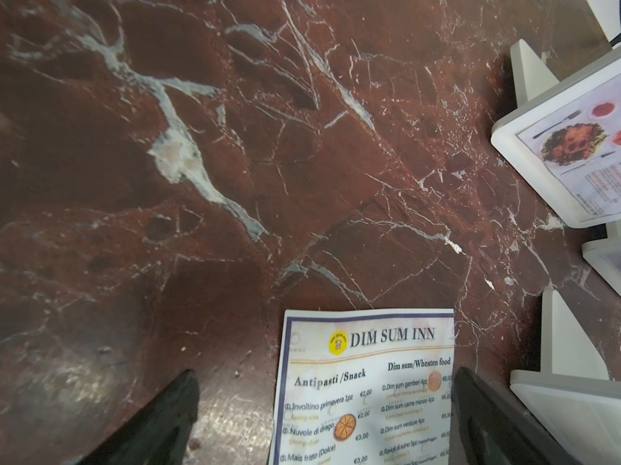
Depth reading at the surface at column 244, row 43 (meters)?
about 0.148 meters

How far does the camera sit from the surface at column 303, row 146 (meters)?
about 0.158 meters

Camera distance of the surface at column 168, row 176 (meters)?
about 0.131 meters

